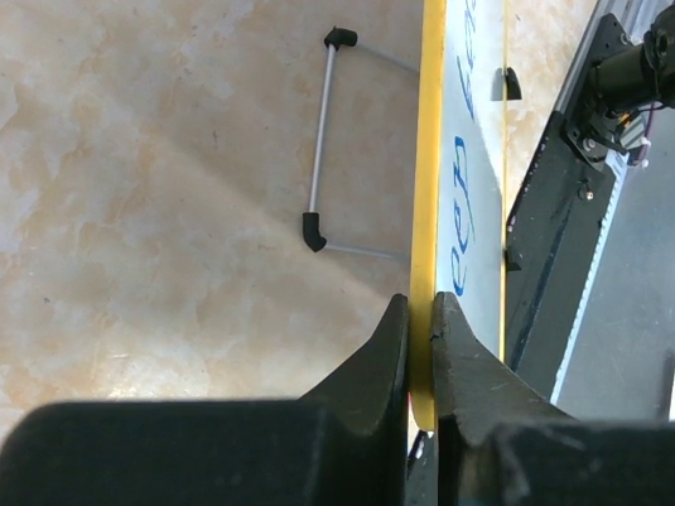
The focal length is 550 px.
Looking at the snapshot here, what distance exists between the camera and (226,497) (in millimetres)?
33

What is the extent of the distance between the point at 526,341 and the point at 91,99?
362 millimetres

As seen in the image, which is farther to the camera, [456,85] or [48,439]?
[456,85]

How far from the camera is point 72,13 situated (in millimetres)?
296

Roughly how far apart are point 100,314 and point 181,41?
15.7 cm

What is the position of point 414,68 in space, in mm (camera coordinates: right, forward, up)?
(60, 415, 143)

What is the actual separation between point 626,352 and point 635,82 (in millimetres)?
278

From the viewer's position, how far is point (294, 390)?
340 mm

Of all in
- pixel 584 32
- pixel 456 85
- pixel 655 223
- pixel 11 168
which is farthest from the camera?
pixel 655 223

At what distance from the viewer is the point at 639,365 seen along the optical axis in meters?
0.549

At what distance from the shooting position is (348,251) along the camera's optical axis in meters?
0.367

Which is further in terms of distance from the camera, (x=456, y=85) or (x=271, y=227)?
(x=271, y=227)

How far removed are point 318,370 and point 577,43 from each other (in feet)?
1.476

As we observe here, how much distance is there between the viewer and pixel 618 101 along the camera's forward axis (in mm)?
520

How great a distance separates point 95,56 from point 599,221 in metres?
0.466

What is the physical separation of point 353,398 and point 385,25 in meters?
0.379

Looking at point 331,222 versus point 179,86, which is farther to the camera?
point 331,222

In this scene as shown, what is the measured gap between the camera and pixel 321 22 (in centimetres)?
37.5

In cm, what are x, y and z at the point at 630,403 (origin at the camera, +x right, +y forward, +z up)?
(30.4, 53.0, -15.7)

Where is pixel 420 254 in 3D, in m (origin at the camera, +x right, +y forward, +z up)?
(0.022, 0.141, 0.000)

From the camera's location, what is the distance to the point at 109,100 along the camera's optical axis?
301 mm

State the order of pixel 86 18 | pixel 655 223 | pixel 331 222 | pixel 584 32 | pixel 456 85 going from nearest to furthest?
pixel 456 85 < pixel 86 18 < pixel 331 222 < pixel 584 32 < pixel 655 223

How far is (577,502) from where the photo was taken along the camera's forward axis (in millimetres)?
30
